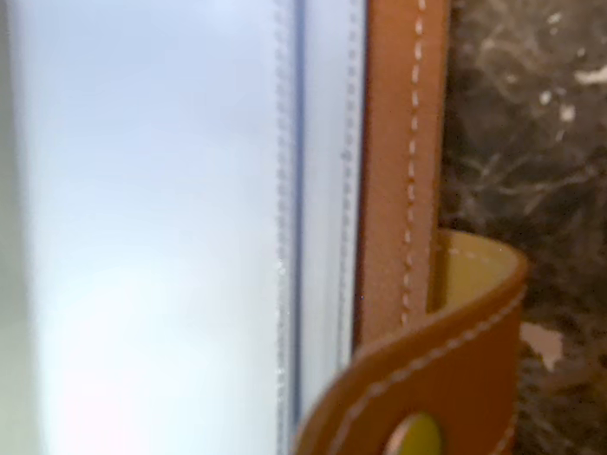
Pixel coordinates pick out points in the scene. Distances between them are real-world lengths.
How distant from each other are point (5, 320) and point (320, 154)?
57 millimetres

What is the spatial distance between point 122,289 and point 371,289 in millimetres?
37

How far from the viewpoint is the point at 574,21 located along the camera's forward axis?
0.242 ft

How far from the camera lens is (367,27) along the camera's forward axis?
0.250 ft

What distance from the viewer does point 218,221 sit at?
3.37 inches

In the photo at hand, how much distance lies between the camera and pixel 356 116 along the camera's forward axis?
78 mm

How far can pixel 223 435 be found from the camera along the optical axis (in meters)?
0.09

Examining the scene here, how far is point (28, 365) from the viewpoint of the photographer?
0.331 ft

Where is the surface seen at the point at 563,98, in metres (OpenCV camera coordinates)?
(0.036, -0.017, 0.076)

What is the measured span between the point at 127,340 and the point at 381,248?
41 millimetres

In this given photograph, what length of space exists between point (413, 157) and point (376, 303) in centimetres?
2.1

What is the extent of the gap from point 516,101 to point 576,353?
0.04 meters

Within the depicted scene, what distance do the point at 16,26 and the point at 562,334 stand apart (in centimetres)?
8.9

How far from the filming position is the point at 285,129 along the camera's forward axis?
0.261ft

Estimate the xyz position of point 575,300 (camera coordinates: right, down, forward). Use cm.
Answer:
(4.0, 1.0, 8.1)

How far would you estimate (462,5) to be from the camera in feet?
0.26

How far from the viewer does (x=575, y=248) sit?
0.08 m

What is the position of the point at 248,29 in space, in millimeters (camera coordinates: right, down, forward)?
(-7, -24, 78)
